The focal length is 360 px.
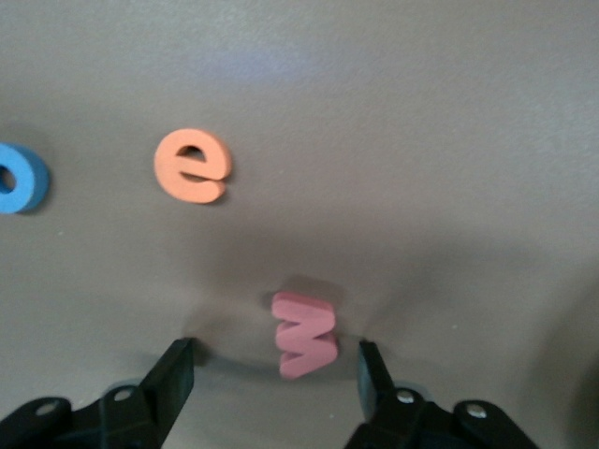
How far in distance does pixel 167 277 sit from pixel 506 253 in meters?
0.14

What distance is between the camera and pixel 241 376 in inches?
6.12

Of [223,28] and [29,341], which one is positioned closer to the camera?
[223,28]

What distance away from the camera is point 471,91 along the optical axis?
5.07 inches

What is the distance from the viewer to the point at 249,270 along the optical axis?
0.474ft

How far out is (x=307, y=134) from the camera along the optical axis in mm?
132

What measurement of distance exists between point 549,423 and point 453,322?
0.220 ft

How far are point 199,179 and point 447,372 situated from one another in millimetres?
130

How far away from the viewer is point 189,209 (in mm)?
139

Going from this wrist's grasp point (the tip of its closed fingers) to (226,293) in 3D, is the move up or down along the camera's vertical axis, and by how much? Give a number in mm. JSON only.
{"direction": "up", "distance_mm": 33}

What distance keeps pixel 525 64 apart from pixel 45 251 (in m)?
0.19

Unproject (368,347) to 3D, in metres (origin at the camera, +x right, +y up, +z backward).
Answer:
(0.026, -0.048, -0.144)

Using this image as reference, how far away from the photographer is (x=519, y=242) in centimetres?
14.1

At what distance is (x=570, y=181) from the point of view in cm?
13.6

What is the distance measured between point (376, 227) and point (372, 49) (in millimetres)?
64

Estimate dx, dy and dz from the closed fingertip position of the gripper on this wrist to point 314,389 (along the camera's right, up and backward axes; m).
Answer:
(0.016, -0.011, 0.007)

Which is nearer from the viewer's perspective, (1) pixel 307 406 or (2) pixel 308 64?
(2) pixel 308 64

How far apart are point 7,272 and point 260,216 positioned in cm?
10.5

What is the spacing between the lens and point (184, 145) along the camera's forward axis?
126 mm

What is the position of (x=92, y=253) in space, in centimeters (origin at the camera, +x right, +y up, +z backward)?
(-8.3, -1.1, -14.3)

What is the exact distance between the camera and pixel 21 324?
150mm

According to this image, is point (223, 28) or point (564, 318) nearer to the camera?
point (223, 28)

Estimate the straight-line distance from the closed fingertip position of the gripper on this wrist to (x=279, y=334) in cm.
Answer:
2.5

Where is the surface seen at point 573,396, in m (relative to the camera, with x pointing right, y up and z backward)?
(0.117, -0.074, -0.155)

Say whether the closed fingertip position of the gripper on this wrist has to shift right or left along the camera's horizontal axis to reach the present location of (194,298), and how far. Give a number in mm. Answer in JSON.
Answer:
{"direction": "left", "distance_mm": 33}
